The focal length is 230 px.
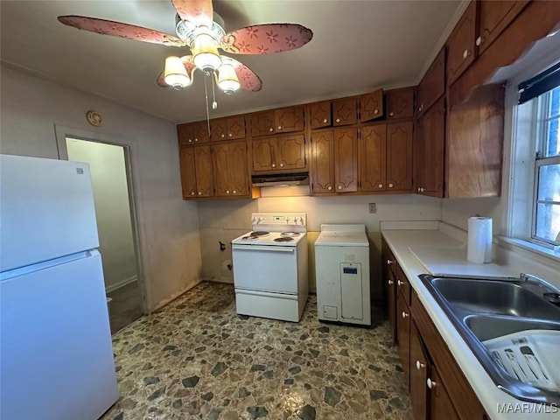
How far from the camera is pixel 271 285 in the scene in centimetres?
257

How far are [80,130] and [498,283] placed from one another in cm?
337

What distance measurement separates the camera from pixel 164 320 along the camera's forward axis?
8.73 feet

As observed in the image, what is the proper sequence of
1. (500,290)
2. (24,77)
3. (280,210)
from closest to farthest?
(500,290), (24,77), (280,210)

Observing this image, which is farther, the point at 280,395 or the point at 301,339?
the point at 301,339

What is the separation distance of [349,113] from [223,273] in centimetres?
291

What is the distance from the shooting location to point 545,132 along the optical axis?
50.1 inches

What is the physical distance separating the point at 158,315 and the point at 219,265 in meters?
1.09

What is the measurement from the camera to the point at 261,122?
111 inches

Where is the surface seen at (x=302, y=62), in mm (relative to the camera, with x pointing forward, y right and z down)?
(1854, 182, -1203)

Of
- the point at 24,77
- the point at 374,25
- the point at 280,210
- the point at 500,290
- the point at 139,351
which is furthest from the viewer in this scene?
the point at 280,210

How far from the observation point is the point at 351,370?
72.2 inches

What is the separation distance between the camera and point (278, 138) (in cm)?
279

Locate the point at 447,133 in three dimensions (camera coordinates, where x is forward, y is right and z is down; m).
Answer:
(1.49, 1.10, -0.50)

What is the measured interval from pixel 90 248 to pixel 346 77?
2503 mm

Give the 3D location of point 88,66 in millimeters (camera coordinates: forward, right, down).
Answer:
(1775, -1493, -1117)

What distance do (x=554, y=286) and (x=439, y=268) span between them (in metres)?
0.46

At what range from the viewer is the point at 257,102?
106 inches

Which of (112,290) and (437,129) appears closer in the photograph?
(437,129)

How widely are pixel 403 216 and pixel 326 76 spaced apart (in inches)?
71.0

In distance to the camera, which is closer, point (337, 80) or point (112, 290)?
point (337, 80)

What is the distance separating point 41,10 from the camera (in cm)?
123

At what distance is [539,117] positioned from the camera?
1.29 m
